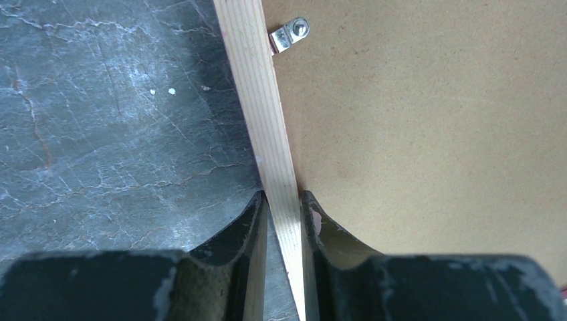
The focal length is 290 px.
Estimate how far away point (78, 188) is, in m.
0.130
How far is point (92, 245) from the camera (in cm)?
14.6
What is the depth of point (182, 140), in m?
0.131
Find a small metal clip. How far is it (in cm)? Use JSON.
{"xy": [292, 33], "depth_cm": 11.6}
